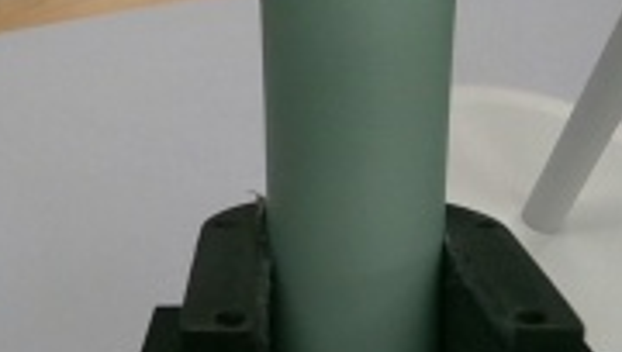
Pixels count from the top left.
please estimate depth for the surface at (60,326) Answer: ~282 millimetres
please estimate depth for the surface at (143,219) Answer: ~331 millimetres
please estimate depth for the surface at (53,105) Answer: ~380 millimetres
